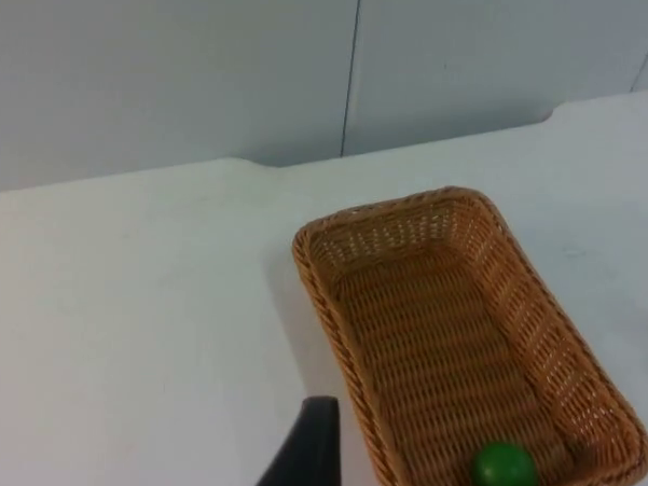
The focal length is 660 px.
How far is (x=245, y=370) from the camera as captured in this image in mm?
548

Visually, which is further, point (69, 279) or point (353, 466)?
point (69, 279)

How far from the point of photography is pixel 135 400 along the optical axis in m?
0.521

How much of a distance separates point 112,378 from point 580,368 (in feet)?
1.210

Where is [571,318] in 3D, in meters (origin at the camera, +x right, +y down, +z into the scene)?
(0.231, 0.070, 0.616)

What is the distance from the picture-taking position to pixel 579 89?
33.84 inches

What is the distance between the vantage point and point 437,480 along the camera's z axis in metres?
0.481

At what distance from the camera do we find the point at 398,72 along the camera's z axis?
73.2 cm

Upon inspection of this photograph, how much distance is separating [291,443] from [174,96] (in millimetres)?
587

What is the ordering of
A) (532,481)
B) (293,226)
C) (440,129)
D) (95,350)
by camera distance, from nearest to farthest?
(532,481) → (95,350) → (293,226) → (440,129)

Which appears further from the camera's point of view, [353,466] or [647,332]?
[647,332]

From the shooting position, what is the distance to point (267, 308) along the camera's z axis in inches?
23.42

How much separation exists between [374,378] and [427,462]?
80 millimetres

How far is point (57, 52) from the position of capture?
598 mm

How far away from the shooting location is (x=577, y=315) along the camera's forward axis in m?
0.619

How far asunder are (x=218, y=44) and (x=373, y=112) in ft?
0.682

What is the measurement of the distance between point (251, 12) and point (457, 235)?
0.943ft

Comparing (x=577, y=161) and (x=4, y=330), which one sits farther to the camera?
(x=577, y=161)

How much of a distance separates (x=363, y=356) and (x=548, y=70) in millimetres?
463

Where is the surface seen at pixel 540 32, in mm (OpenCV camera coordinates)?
(244, -236, 752)

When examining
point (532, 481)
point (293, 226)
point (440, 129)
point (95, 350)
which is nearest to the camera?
point (532, 481)

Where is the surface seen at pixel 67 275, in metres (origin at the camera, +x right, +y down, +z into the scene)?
(-0.232, 0.029, 0.604)

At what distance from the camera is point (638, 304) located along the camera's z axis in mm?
635
